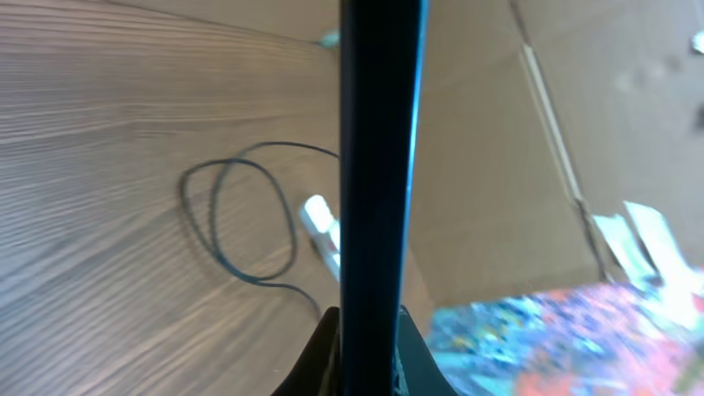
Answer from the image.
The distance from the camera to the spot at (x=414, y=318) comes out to 36.0 inches.
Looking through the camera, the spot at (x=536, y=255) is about 36.4 inches away.
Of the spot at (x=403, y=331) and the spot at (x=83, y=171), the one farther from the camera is the spot at (x=83, y=171).
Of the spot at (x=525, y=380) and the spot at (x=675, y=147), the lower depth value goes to the spot at (x=675, y=147).
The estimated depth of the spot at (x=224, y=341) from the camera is 16.9 inches.
